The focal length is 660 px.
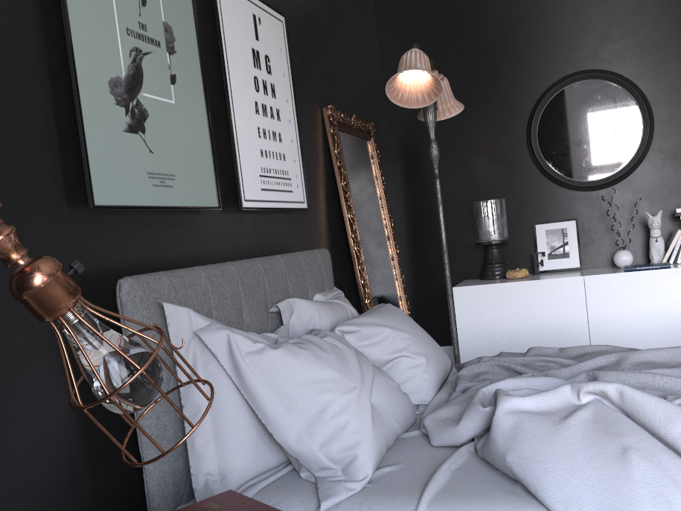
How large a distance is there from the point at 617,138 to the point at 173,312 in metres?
4.09

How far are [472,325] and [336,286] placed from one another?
1288mm

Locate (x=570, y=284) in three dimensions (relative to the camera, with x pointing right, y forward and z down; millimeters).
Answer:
(1618, 4627, 202)

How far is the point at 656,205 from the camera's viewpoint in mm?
5010

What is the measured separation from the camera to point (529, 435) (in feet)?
6.08

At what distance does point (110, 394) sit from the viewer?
921mm

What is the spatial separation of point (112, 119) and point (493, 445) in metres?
1.59

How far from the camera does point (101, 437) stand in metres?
2.06

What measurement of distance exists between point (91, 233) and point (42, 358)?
1.46 feet

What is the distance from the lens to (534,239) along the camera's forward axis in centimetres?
527

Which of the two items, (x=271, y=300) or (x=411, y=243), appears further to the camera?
(x=411, y=243)

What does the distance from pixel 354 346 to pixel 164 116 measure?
1.19m

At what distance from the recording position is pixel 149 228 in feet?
7.90

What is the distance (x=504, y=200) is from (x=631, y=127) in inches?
42.4

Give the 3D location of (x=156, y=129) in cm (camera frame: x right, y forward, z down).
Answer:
(-67, 243, -46)

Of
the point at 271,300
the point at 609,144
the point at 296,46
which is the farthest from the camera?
the point at 609,144

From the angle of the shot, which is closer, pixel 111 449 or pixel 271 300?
pixel 111 449

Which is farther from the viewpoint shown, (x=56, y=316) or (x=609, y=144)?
(x=609, y=144)

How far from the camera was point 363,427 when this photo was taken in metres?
2.05

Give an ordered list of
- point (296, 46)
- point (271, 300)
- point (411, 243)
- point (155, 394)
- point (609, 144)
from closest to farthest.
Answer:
1. point (155, 394)
2. point (271, 300)
3. point (296, 46)
4. point (609, 144)
5. point (411, 243)

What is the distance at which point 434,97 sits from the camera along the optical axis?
3.77 m

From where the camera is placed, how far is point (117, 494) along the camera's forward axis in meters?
2.09

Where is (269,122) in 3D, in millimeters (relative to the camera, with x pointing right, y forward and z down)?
(-359, 3341, -667)
